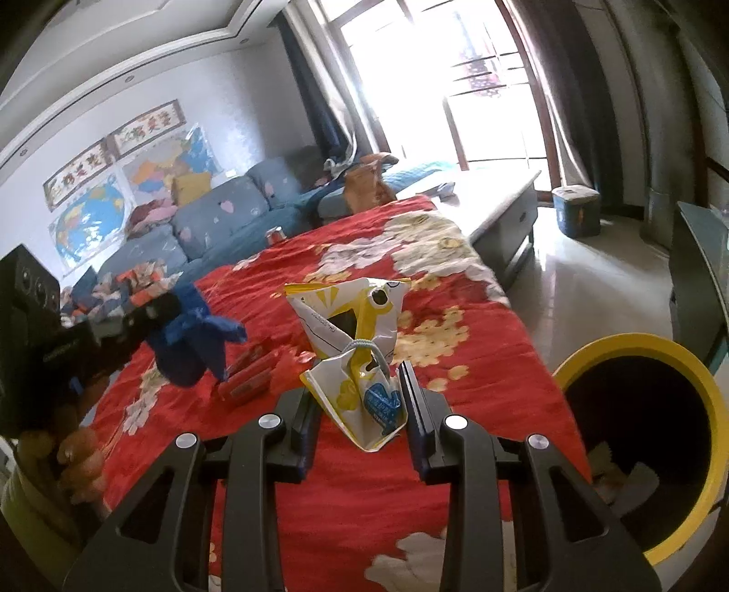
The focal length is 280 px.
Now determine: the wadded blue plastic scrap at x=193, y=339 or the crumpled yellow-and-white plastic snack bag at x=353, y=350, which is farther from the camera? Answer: the wadded blue plastic scrap
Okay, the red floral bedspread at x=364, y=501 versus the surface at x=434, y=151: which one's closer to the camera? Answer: the red floral bedspread at x=364, y=501
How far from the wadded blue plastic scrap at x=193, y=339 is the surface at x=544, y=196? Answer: 2.316 meters
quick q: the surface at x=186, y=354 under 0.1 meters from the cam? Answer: nope
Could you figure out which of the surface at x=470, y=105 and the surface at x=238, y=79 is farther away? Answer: the surface at x=238, y=79
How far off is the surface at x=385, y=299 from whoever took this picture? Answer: 0.138 meters
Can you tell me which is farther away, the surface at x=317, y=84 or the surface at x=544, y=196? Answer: the surface at x=317, y=84
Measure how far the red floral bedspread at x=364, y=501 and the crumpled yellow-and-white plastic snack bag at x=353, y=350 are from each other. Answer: 0.126 meters
